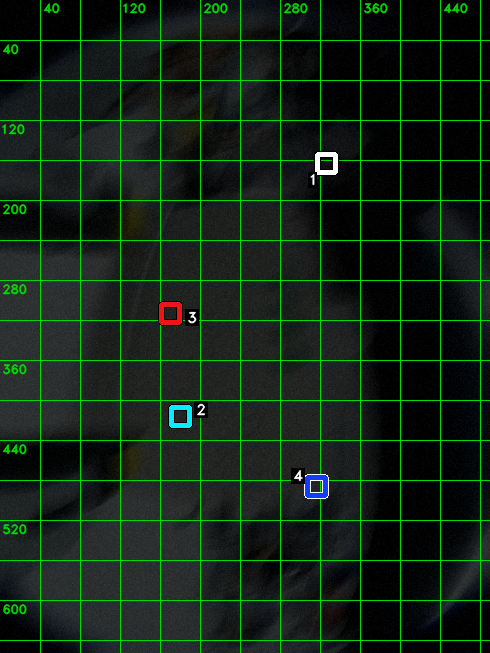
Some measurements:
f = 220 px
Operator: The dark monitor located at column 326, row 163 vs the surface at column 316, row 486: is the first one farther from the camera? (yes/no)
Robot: Yes.
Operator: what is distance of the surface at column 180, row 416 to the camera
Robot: 31.0 centimetres.
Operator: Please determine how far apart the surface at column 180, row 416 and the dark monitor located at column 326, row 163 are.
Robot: 104.1 centimetres.
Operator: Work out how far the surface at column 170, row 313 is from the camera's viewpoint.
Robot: 38.7 centimetres.
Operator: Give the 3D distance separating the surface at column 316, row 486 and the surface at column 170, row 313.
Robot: 38.3 centimetres.
